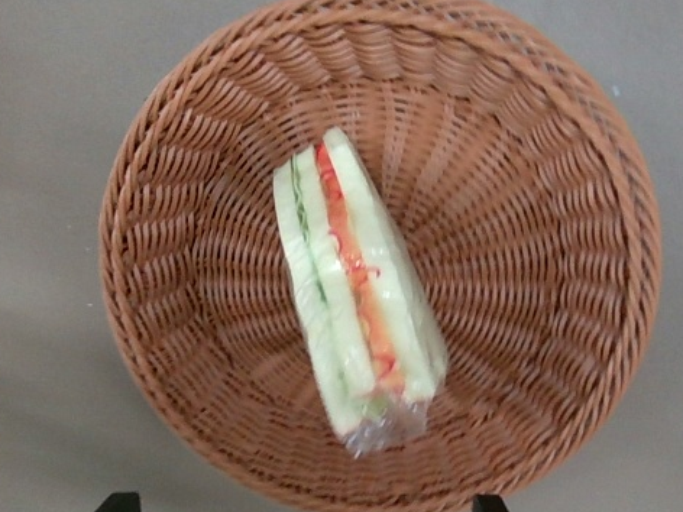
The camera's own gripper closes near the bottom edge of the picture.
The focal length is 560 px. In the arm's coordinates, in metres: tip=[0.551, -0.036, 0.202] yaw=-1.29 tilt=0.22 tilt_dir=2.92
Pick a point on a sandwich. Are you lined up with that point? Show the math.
Sandwich: at (356, 305)
Where the gripper would land: (341, 383)
Offset right in the image ~ 0.005 m
Offset up in the image ~ 0.027 m
Image right, in the arm's axes = (cos(yaw), sin(yaw)) = (cos(-1.29), sin(-1.29)) = (0.277, -0.961)
Image up, in the arm's axes = (-sin(yaw), cos(yaw)) = (0.961, 0.277)
Move = offset right * image right + offset up * image up = 0.005 * (0.277, -0.961) + 0.027 * (0.961, 0.277) = (0.027, 0.003) m
Goal = tip + move = (0.551, -0.036) + (0.027, 0.003) = (0.578, -0.033) m
Length of the move = sqrt(0.027**2 + 0.003**2) = 0.027 m
Lined up (within 0.02 m)? 0.027 >= 0.02, so no
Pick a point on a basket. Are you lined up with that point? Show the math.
Basket: at (566, 258)
Where the gripper would land: (341, 383)
Offset right in the image ~ 0.116 m
Offset up in the image ~ 0.029 m
Image right, in the arm's axes = (cos(yaw), sin(yaw)) = (cos(-1.29), sin(-1.29)) = (0.277, -0.961)
Image up, in the arm's axes = (-sin(yaw), cos(yaw)) = (0.961, 0.277)
Move = offset right * image right + offset up * image up = 0.116 * (0.277, -0.961) + 0.029 * (0.961, 0.277) = (0.060, -0.103) m
Goal = tip + move = (0.551, -0.036) + (0.060, -0.103) = (0.611, -0.139) m
Length of the move = sqrt(0.060**2 + (-0.103)**2) = 0.119 m
Lined up (within 0.02 m)? 0.119 >= 0.02, so no
